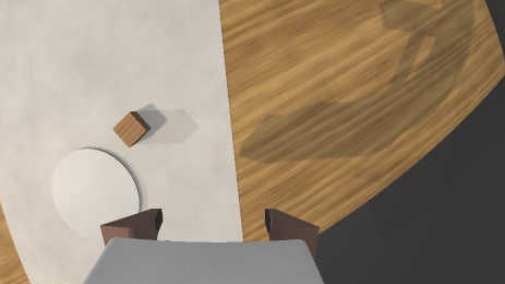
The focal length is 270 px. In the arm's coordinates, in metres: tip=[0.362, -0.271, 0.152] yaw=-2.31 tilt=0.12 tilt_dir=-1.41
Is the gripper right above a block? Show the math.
Block: at (131, 129)
Going straight down, the gripper lands at: (210, 178)
Gap right in the image: about -0.069 m
Gap up in the image: about 0.051 m
Image right, in the arm's axes = (cos(yaw), sin(yaw)) = (cos(-2.31), sin(-2.31)) = (-0.674, -0.739)
Image up, in the arm's axes = (-sin(yaw), cos(yaw)) = (0.739, -0.674)
Move = gap right * image right + gap up * image up = -0.069 * (-0.674, -0.739) + 0.051 * (0.739, -0.674) = (0.084, 0.017) m
Target = tip + move = (0.362, -0.271) + (0.084, 0.017) = (0.446, -0.254) m
Length of the move = sqrt(0.084^2 + 0.017^2) = 0.086 m
Lined up (within 0.02 m)? 0.086 >= 0.02, so no
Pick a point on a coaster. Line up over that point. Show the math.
Coaster: at (93, 191)
Going straight down, the gripper lands at: (210, 178)
Gap right in the image: about -0.120 m
Gap up in the image: about -0.014 m
Image right, in the arm's axes = (cos(yaw), sin(yaw)) = (cos(-2.31), sin(-2.31)) = (-0.674, -0.739)
Image up, in the arm's axes = (-sin(yaw), cos(yaw)) = (0.739, -0.674)
Move = gap right * image right + gap up * image up = -0.120 * (-0.674, -0.739) + (-0.014) * (0.739, -0.674) = (0.071, 0.098) m
Target = tip + move = (0.362, -0.271) + (0.071, 0.098) = (0.433, -0.173) m
Length of the move = sqrt(0.071^2 + 0.098^2) = 0.121 m
Lined up before moving (within 0.02 m)? 0.121 >= 0.02, so no
